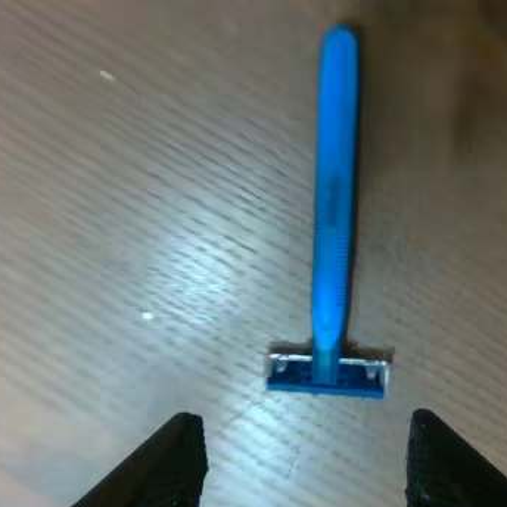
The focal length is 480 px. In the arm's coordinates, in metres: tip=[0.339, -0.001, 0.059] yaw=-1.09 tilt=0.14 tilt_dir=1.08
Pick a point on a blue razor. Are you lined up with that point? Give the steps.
Blue razor: at (316, 370)
Going straight down, the gripper lands at: (305, 305)
Offset right in the image ~ 0.003 m
Offset up in the image ~ -0.024 m
Image right, in the arm's axes = (cos(yaw), sin(yaw)) = (cos(-1.09), sin(-1.09)) = (0.462, -0.887)
Image up, in the arm's axes = (-sin(yaw), cos(yaw)) = (0.887, 0.462)
Move = offset right * image right + offset up * image up = 0.003 * (0.462, -0.887) + (-0.024) * (0.887, 0.462) = (-0.020, -0.014) m
New position = tip + move = (0.339, -0.001) + (-0.020, -0.014) = (0.319, -0.015) m
Length of the move = sqrt((-0.020)**2 + (-0.014)**2) = 0.024 m
Lined up (within 0.02 m)? 0.024 >= 0.02, so no
